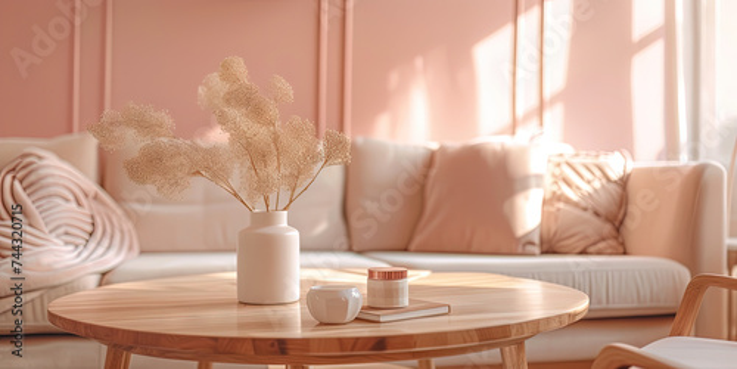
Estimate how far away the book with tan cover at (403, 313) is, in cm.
115.2
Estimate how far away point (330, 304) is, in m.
1.099
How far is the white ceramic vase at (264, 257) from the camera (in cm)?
134.1
